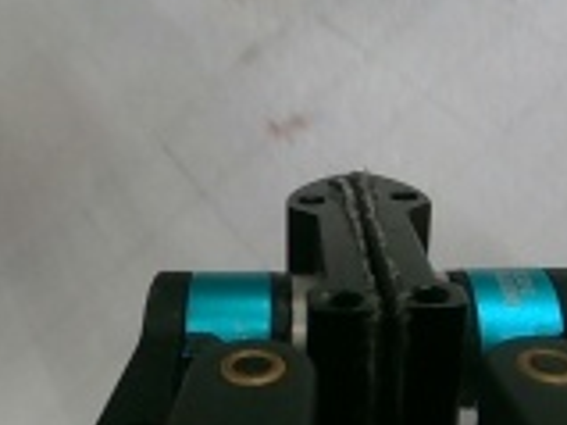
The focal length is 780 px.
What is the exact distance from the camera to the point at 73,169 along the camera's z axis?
194 millimetres

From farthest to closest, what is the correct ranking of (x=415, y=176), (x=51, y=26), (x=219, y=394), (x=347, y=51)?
1. (x=51, y=26)
2. (x=347, y=51)
3. (x=415, y=176)
4. (x=219, y=394)

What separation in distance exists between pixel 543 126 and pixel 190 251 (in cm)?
7.5

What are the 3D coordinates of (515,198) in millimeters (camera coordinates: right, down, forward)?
(41, -3, 139)

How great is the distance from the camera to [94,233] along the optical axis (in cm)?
17.9

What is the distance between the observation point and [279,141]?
0.558 feet

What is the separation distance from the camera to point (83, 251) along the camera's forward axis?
0.580 ft

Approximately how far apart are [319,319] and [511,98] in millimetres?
92

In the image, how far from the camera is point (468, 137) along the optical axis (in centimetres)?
15.0

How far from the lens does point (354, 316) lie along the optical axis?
0.243 feet

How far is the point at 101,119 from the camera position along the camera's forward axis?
0.655 ft

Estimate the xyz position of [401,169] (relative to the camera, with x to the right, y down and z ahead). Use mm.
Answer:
(23, -8, 153)

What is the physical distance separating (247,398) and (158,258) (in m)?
0.106

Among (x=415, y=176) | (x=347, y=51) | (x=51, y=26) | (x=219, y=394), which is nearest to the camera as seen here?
(x=219, y=394)

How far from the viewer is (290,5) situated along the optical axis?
192 millimetres

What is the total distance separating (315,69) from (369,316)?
11.1 cm

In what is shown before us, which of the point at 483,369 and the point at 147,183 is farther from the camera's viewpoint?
the point at 147,183

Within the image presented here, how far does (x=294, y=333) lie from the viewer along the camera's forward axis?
0.263 ft

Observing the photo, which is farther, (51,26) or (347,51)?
(51,26)

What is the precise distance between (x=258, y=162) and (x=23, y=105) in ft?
0.281

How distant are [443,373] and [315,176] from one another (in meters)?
0.089

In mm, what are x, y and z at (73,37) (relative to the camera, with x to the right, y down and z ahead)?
(-61, -51, 225)
